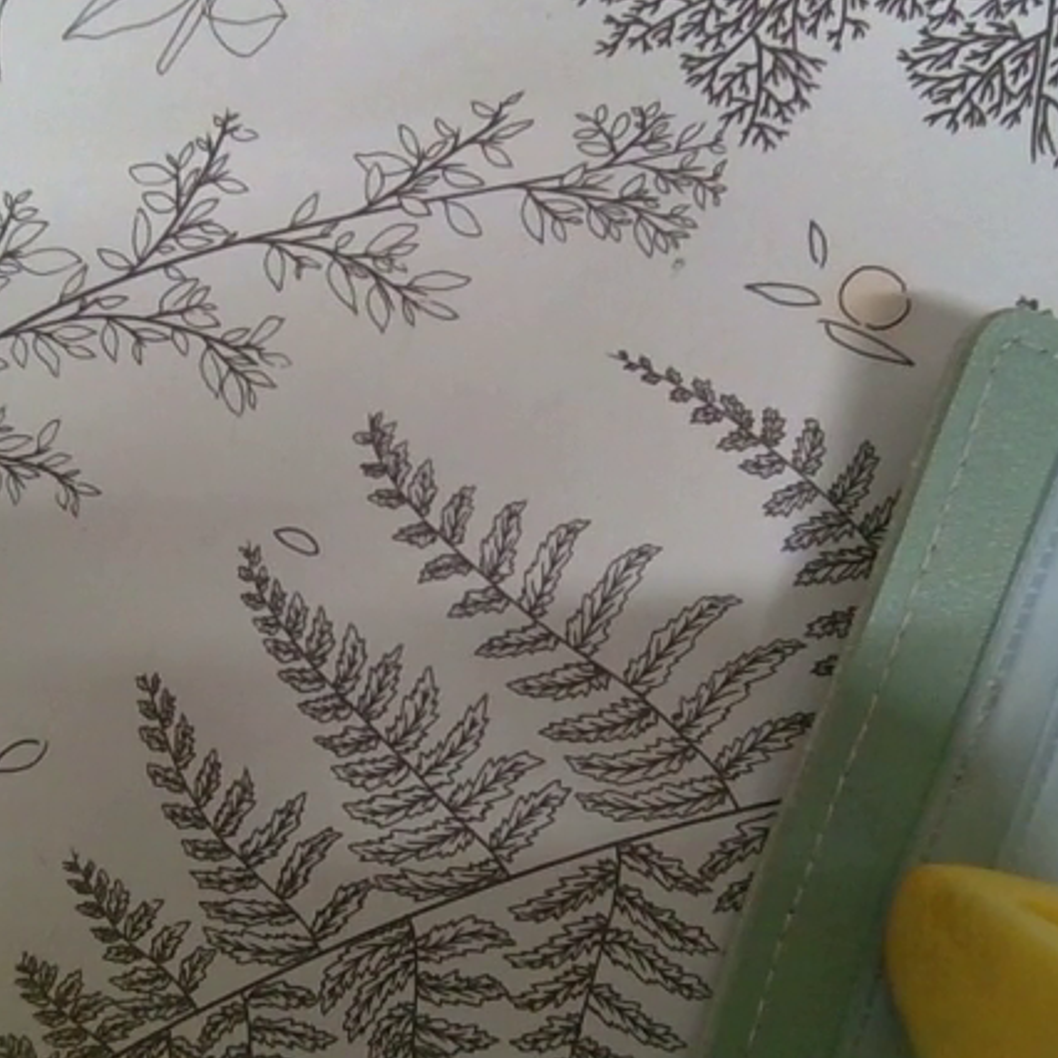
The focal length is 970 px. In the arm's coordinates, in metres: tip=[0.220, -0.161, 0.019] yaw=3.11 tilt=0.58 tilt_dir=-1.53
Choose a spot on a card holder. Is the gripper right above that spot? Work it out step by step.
Card holder: pixel (982, 714)
Where the gripper would land: (415, 900)
Offset right in the picture: about 0.055 m
Offset up in the picture: about 0.019 m
Picture right, in the arm's axes = (cos(yaw), sin(yaw)) = (cos(3.11), sin(3.11)) = (-1.000, 0.032)
Picture up, in the arm's axes = (-sin(yaw), cos(yaw)) = (-0.032, -1.000)
Move = offset right * picture right + offset up * picture up = 0.055 * (-1.000, 0.032) + 0.019 * (-0.032, -1.000) = (-0.056, -0.017) m
New position = tip + move = (0.220, -0.161) + (-0.056, -0.017) = (0.164, -0.178) m
Length of the move = sqrt((-0.056)^2 + (-0.017)^2) = 0.059 m
Lined up (within 0.02 m)? 0.059 >= 0.02, so no
